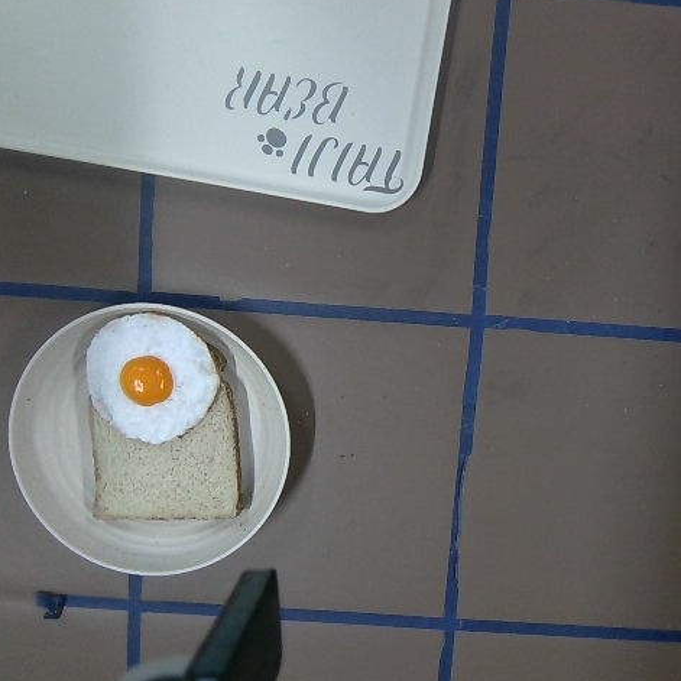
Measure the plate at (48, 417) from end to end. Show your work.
Physical size ≈ 19.8 cm
Edges: (9, 439), (288, 439)
Apparent size = 288 - 9 = 279 px
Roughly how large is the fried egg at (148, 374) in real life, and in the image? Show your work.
Physical size ≈ 9.3 cm
Edges: (102, 328), (196, 422)
Apparent size = √((196 - 102)² + (422 - 328)²) = 133 px
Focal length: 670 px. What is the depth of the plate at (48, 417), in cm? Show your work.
Depth = focal length × physical size / apparent size = 670 × 19.8 / 279 = 47.5 cm
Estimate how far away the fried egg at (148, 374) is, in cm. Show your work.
Depth = focal length × physical size / apparent size = 670 × 9.3 / 133 = 46.8 cm
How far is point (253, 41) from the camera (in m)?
0.47
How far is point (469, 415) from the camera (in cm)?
50.8
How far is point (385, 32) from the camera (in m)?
0.47
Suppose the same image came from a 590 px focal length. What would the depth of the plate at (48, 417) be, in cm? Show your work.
Depth = focal length × physical size / apparent size = 590 × 19.8 / 279 = 41.9 cm
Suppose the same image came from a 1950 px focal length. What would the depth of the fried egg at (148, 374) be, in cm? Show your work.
Depth = focal length × physical size / apparent size = 1950 × 9.3 / 133 = 136.4 cm
